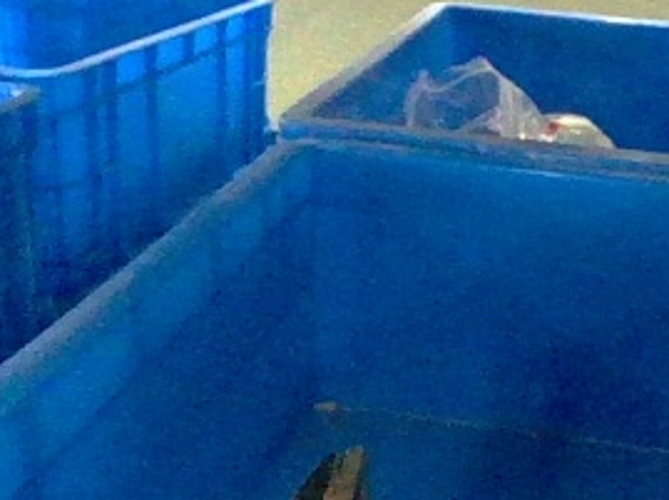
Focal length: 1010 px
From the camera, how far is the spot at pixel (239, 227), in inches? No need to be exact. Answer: About 18 inches
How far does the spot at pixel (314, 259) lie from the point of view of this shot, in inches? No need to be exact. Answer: About 21 inches
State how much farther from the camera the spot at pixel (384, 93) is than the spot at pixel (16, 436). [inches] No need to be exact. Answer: About 17 inches
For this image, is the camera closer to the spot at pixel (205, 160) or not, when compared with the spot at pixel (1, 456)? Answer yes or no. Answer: No
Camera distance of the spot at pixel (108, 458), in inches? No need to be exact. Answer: About 14 inches
